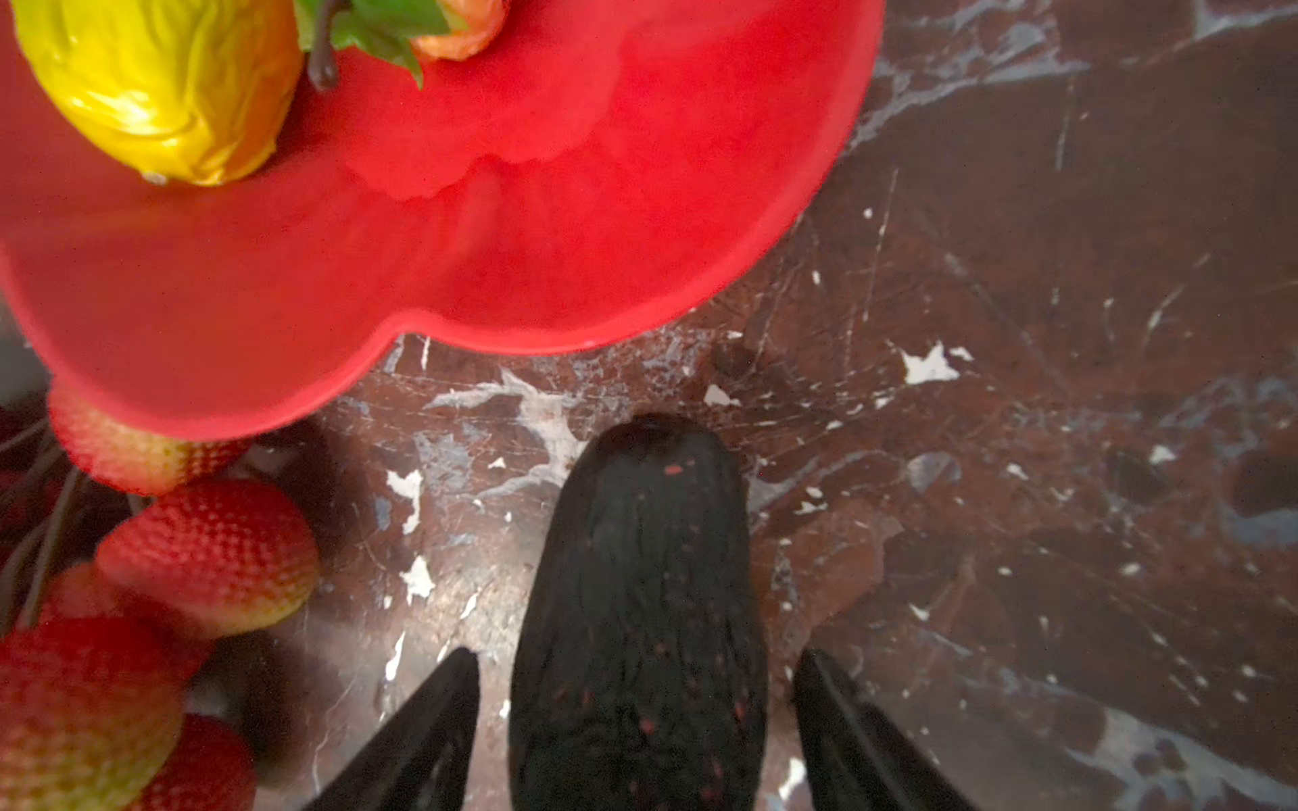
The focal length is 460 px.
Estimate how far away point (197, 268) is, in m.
0.102
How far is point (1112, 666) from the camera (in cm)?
10.4
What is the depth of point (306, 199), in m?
0.121
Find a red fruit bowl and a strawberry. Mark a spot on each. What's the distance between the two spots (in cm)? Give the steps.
Red fruit bowl: pixel (516, 209), depth ≈ 10.9 cm
Strawberry: pixel (213, 559), depth ≈ 10.1 cm
Offset in the image plane ≈ 9.9 cm
Depth offset = 10.9 - 10.1 = 0.8 cm
Straight-line distance = √(offset in the image plane² + depth offset²) = √(9.9² + 0.8²) = 9.9 cm
